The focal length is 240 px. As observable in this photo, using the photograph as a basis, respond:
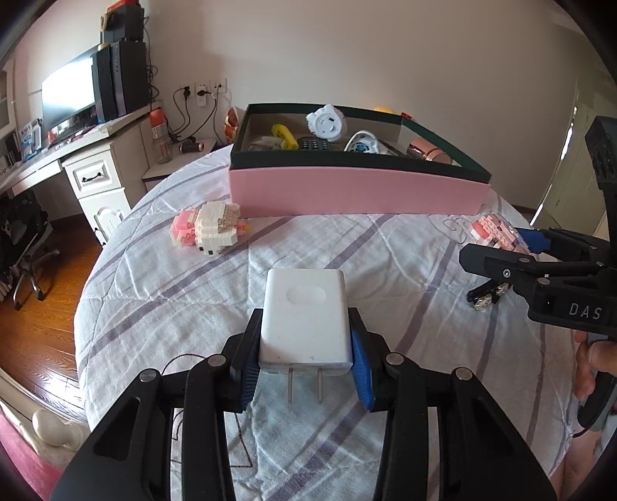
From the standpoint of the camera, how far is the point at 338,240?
181 mm

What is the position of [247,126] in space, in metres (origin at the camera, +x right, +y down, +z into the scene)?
(-0.071, -0.163, 0.270)

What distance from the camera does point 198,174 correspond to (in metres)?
0.247

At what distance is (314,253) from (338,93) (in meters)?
1.243

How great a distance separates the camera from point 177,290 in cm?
13.6

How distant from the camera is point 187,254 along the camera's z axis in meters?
0.159

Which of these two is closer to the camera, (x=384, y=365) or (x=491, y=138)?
(x=384, y=365)

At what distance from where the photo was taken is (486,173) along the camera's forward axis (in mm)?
198

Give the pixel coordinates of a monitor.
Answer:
[69,96]

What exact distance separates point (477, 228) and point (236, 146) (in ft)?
0.659

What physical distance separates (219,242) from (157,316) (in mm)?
65

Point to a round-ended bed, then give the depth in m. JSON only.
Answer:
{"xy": [386, 251], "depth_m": 0.176}

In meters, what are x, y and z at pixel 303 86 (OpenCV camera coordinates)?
(0.003, -0.862, 1.010)

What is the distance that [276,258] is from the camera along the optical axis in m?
0.163

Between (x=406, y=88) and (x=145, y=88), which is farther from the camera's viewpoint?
(x=406, y=88)

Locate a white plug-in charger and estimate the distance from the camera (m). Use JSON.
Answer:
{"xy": [305, 308], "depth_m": 0.102}

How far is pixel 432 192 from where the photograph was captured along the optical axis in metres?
0.206

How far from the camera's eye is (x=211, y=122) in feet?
3.482

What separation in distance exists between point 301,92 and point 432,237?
3.868 feet

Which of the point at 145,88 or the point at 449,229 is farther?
the point at 145,88
